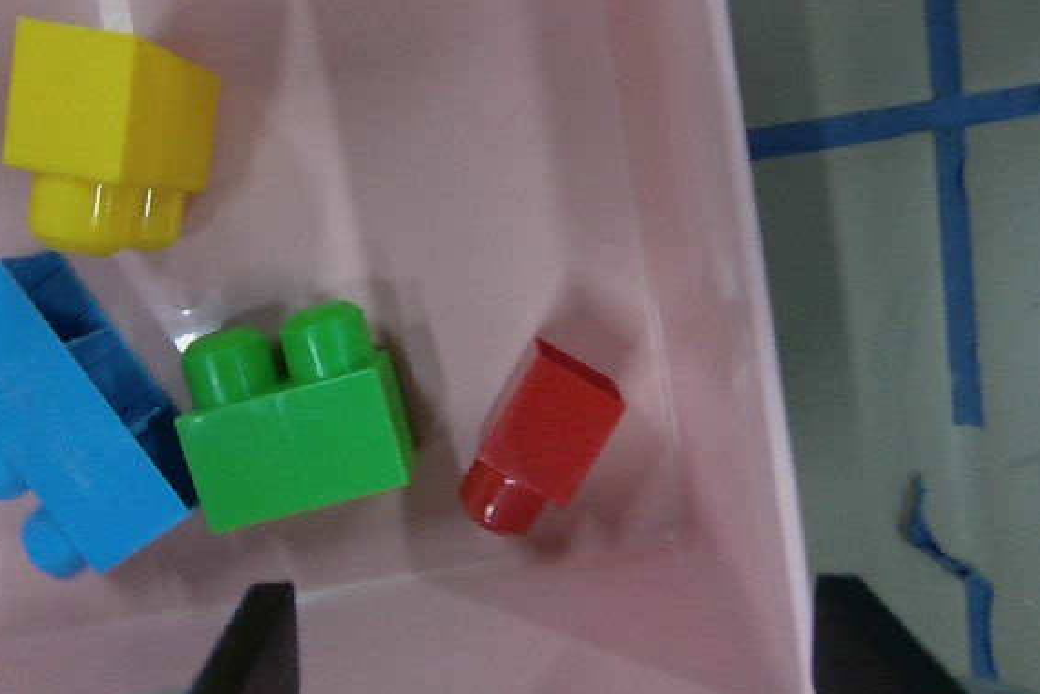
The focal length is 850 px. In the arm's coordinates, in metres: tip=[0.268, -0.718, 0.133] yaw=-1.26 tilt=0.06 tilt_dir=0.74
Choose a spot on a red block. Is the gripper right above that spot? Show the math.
Red block: at (546, 441)
Going straight down, the gripper lands at: (535, 457)
Offset right in the picture ≈ 0.003 m
Offset up in the picture ≈ 0.004 m
Picture right, in the arm's axes = (cos(yaw), sin(yaw)) = (cos(-1.26), sin(-1.26)) = (0.306, -0.952)
Picture up, in the arm's axes = (-sin(yaw), cos(yaw)) = (0.952, 0.306)
Move = offset right * picture right + offset up * picture up = 0.003 * (0.306, -0.952) + 0.004 * (0.952, 0.306) = (0.005, -0.002) m
Goal = tip + move = (0.268, -0.718) + (0.005, -0.002) = (0.273, -0.720) m
Distance to move = sqrt(0.005^2 + (-0.002)^2) = 0.005 m
Lined up (within 0.02 m)? 0.005 < 0.02, so yes
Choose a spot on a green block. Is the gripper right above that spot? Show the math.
Green block: at (278, 446)
Going straight down, the gripper lands at: (535, 457)
Offset right in the picture ≈ -0.078 m
Offset up in the picture ≈ 0.006 m
Picture right, in the arm's axes = (cos(yaw), sin(yaw)) = (cos(-1.26), sin(-1.26)) = (0.306, -0.952)
Picture up, in the arm's axes = (-sin(yaw), cos(yaw)) = (0.952, 0.306)
Move = offset right * picture right + offset up * picture up = -0.078 * (0.306, -0.952) + 0.006 * (0.952, 0.306) = (-0.018, 0.076) m
Goal = tip + move = (0.268, -0.718) + (-0.018, 0.076) = (0.250, -0.642) m
Distance to move = sqrt((-0.018)^2 + 0.076^2) = 0.078 m
Lined up (within 0.02 m)? 0.078 >= 0.02, so no
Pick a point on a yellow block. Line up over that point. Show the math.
Yellow block: at (112, 115)
Going straight down, the gripper lands at: (535, 457)
Offset right in the picture ≈ -0.110 m
Offset up in the picture ≈ 0.103 m
Picture right, in the arm's axes = (cos(yaw), sin(yaw)) = (cos(-1.26), sin(-1.26)) = (0.306, -0.952)
Picture up, in the arm's axes = (-sin(yaw), cos(yaw)) = (0.952, 0.306)
Move = offset right * picture right + offset up * picture up = -0.110 * (0.306, -0.952) + 0.103 * (0.952, 0.306) = (0.064, 0.136) m
Goal = tip + move = (0.268, -0.718) + (0.064, 0.136) = (0.332, -0.582) m
Distance to move = sqrt(0.064^2 + 0.136^2) = 0.150 m
Lined up already (within 0.02 m)? 0.150 >= 0.02, so no
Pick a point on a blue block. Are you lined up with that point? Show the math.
Blue block: at (19, 349)
Going straight down, the gripper lands at: (535, 457)
Offset right in the picture ≈ -0.155 m
Offset up in the picture ≈ 0.038 m
Picture right, in the arm's axes = (cos(yaw), sin(yaw)) = (cos(-1.26), sin(-1.26)) = (0.306, -0.952)
Picture up, in the arm's axes = (-sin(yaw), cos(yaw)) = (0.952, 0.306)
Move = offset right * picture right + offset up * picture up = -0.155 * (0.306, -0.952) + 0.038 * (0.952, 0.306) = (-0.011, 0.159) m
Goal = tip + move = (0.268, -0.718) + (-0.011, 0.159) = (0.257, -0.559) m
Distance to move = sqrt((-0.011)^2 + 0.159^2) = 0.159 m
Lined up (within 0.02 m)? 0.159 >= 0.02, so no
